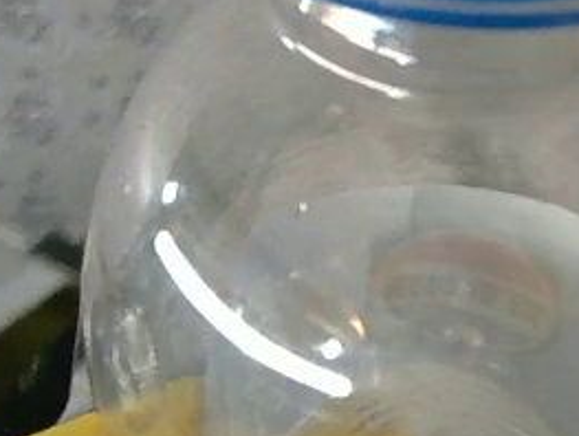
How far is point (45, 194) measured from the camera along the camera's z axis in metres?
0.763

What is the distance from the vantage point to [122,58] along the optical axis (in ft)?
2.395

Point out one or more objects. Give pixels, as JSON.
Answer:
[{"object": "blue-capped bottle", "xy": [439, 254]}]

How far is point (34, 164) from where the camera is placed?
2.448 feet

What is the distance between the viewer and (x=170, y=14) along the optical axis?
727 millimetres

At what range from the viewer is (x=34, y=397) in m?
0.196
